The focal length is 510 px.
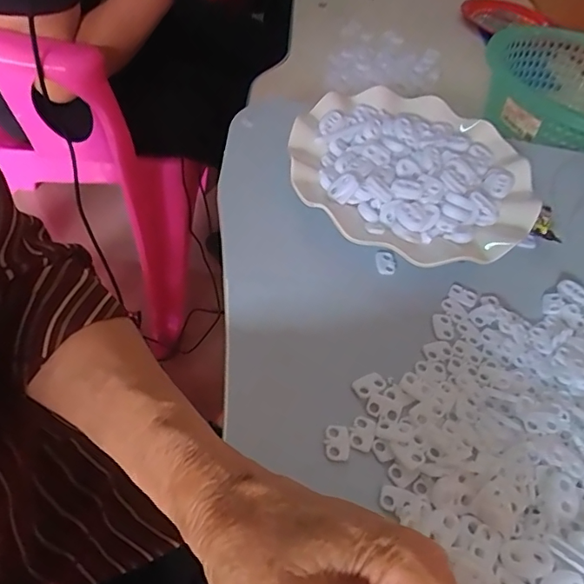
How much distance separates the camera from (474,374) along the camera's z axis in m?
0.296

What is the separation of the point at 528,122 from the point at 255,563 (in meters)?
0.476

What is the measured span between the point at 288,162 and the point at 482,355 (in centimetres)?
18.1

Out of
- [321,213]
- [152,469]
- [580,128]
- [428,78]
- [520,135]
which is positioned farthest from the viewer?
[428,78]

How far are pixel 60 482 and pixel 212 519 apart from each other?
0.743 feet

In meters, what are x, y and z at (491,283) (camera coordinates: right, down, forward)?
(0.134, -0.006, 0.344)

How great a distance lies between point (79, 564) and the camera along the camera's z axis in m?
0.333

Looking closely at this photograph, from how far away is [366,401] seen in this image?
27.6 cm

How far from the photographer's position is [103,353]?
0.250 m

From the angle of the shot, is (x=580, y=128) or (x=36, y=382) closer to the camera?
(x=36, y=382)

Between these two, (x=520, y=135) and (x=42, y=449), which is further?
(x=520, y=135)

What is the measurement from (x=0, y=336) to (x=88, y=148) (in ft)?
1.848

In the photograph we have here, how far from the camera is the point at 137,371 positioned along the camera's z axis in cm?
24.5

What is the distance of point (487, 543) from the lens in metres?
0.233

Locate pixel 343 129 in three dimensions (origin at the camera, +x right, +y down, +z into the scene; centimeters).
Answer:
(4.0, -12.4, 39.3)

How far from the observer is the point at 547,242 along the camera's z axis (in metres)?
0.360

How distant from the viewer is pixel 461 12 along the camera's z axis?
83.5 centimetres

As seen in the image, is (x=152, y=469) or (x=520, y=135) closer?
(x=152, y=469)

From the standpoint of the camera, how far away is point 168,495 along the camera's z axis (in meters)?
0.202

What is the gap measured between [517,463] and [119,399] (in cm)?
19.6

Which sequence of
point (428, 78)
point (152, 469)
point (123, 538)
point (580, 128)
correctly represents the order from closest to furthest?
point (152, 469) → point (123, 538) → point (580, 128) → point (428, 78)

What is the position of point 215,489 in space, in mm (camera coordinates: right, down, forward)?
(-27, 71, 184)

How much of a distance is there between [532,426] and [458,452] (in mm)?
47
